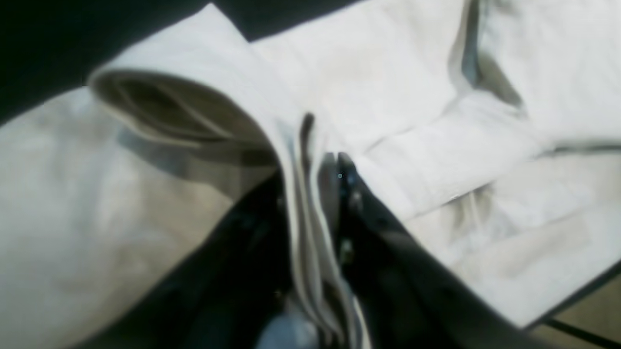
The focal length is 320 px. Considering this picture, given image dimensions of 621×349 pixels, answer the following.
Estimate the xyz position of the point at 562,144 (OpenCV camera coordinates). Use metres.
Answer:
(0.130, -0.015, 0.163)

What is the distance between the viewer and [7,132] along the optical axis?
13.9 cm

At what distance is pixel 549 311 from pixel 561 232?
41mm

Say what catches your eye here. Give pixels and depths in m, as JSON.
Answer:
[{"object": "T-shirt", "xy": [579, 62], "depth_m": 0.170}]

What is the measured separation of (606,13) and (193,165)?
0.23 meters

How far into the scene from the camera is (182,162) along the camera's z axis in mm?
135

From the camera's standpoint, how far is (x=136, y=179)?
0.444 ft

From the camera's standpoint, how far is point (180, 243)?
131 mm

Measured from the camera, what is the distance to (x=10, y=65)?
0.467ft

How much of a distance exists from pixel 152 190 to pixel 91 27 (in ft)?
0.27

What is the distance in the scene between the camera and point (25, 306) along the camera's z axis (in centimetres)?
13.3

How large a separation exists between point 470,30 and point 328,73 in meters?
0.08

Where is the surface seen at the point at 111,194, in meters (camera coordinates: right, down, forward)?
(-0.085, 0.009, 0.137)

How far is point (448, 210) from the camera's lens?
155mm

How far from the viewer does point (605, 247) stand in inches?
6.56
